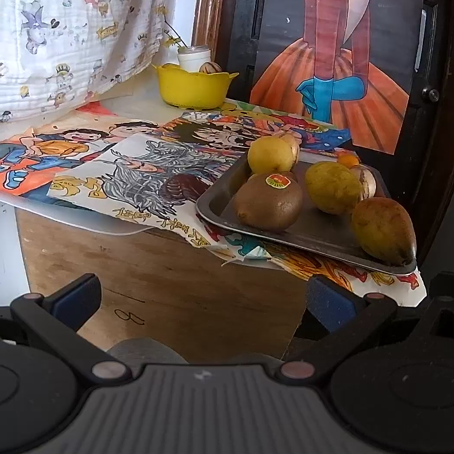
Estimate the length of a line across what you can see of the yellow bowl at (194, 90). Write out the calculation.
Physical size ≈ 16.9 cm
Edge pixels: (159, 83), (227, 92)
Apparent size = √((227 − 159)² + (92 − 83)²) = 69 px
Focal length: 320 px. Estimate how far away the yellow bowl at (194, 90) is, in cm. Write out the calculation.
Depth = focal length × physical size ÷ apparent size = 320 × 16.9 ÷ 69 = 78.4 cm
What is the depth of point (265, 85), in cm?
108.7
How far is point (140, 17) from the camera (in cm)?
62.6
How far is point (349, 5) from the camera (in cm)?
90.0
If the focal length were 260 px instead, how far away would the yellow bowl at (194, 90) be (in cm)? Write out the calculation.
Depth = focal length × physical size ÷ apparent size = 260 × 16.9 ÷ 69 = 63.7 cm
